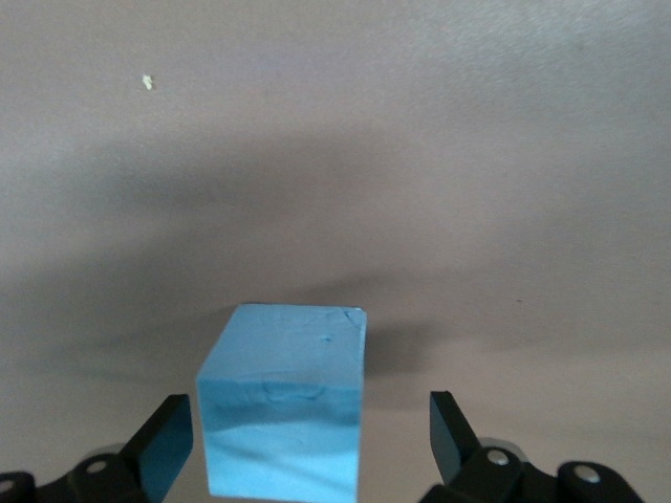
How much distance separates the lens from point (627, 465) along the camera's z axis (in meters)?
0.23

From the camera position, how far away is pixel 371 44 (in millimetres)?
163

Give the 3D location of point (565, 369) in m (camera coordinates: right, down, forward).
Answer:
(0.119, 0.061, 0.211)

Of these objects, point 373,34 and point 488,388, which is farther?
point 488,388

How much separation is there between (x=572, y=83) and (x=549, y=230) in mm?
63

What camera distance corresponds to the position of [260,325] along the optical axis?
180 mm

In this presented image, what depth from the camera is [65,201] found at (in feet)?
0.64

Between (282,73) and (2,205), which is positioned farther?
(2,205)

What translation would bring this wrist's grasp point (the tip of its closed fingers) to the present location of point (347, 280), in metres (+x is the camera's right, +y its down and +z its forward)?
(0.015, -0.046, 0.036)

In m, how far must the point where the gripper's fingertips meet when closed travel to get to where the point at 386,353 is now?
0.06

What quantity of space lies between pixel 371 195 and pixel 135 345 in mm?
152

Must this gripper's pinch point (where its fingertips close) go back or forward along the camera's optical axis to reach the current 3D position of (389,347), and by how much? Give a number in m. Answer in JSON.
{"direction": "forward", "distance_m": 0.048}

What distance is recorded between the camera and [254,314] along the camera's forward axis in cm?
19.1

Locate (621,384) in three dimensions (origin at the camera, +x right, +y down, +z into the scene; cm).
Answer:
(15.0, 6.9, 21.2)

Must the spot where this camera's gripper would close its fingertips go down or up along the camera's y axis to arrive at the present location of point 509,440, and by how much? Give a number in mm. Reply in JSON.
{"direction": "down", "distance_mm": 47}

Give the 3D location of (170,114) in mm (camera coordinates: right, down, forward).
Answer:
(-74, -61, 177)

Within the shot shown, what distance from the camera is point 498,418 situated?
0.22 meters

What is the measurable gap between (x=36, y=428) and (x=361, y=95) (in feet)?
0.89

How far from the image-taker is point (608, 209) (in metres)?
0.18

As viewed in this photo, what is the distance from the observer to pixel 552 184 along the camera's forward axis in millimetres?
179

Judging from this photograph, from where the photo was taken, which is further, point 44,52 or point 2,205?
point 2,205

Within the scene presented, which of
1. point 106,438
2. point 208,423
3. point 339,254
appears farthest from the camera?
point 106,438

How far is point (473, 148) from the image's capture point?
0.575ft

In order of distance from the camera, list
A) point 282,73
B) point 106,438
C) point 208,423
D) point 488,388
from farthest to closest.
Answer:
point 106,438 > point 488,388 > point 282,73 > point 208,423

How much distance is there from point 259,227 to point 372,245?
0.179 ft

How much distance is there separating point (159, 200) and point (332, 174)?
0.08m

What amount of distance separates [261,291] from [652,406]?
217mm
